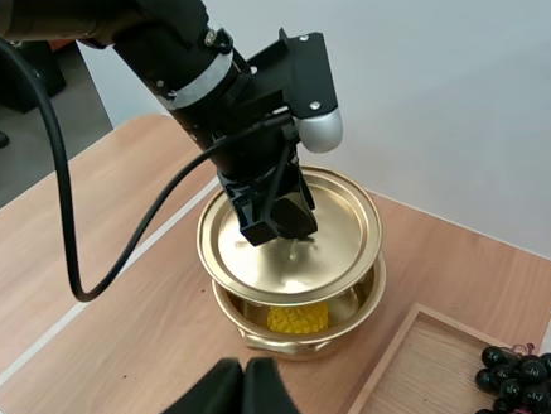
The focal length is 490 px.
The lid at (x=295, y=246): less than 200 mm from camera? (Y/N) N
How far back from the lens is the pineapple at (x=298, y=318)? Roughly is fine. I'd say 441 mm.
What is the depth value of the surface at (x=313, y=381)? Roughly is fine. 454 mm or so.
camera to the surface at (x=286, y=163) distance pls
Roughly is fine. About 371 mm from the camera.
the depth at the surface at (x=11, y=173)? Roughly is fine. It's roughly 1958 mm from the lens.
